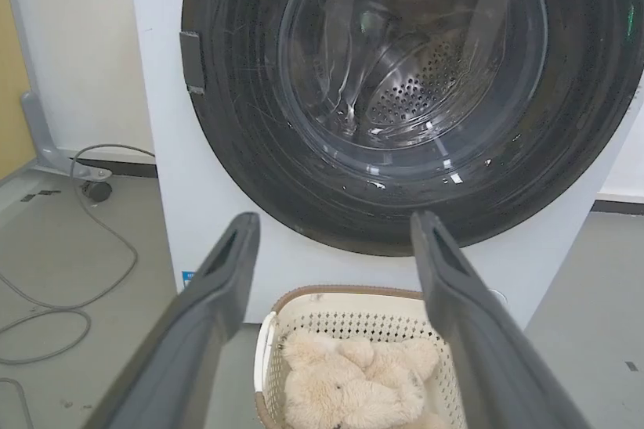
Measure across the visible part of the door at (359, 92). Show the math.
True size ≈ 47.8 cm
Opposite edges: (190, 92), (631, 92)
Apparent size = 631 - 190 = 441 px
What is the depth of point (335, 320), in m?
0.59
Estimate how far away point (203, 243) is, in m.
0.56
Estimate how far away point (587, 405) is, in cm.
60.9
